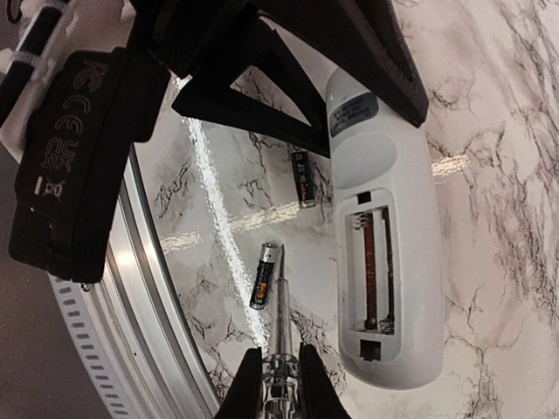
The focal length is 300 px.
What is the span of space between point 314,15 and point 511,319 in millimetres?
236

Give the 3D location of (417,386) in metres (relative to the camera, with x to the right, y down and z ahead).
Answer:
(0.051, 0.063, 0.085)

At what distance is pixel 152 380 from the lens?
206mm

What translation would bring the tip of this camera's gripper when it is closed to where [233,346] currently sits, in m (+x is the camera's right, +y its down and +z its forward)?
(-0.030, 0.045, 0.100)

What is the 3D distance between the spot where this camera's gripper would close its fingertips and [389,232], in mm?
58

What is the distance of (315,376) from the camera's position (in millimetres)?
72

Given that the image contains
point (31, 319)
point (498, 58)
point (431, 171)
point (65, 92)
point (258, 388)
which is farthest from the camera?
point (31, 319)

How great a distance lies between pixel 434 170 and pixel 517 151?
0.07 m

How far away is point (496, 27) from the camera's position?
0.15 m

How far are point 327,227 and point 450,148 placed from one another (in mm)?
95

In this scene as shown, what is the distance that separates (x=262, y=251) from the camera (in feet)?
0.60

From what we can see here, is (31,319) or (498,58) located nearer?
(498,58)

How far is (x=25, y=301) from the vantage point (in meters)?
0.22

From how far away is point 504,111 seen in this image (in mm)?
158

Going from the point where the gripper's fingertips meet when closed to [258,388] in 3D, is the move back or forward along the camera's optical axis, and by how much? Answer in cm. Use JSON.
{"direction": "back", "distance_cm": 2.5}

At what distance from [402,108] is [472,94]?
119mm

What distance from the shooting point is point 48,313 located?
219 millimetres

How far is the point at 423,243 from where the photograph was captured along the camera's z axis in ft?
0.30

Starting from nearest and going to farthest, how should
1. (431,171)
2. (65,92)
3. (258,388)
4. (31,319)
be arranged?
(65,92) < (258,388) < (431,171) < (31,319)

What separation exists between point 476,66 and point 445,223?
4.42 inches

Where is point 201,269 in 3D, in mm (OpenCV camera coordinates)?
(-47, 41, 193)

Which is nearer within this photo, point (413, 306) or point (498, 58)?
point (413, 306)

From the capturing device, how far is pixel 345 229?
0.12m

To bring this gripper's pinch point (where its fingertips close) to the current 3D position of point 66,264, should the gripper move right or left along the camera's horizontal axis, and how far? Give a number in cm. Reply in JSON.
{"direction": "left", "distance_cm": 4.4}

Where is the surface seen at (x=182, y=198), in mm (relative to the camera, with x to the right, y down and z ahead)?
(-60, -6, 192)

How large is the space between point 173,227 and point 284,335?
0.12m

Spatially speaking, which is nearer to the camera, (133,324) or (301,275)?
(301,275)
